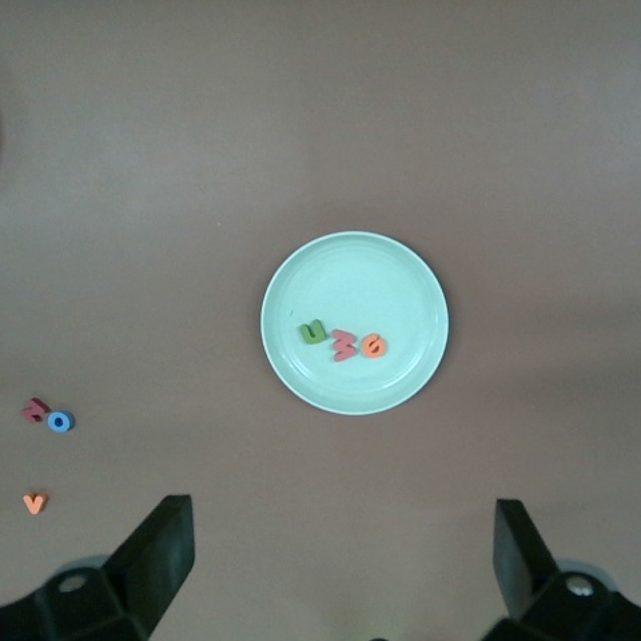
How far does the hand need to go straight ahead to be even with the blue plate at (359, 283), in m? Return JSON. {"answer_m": 0.404}
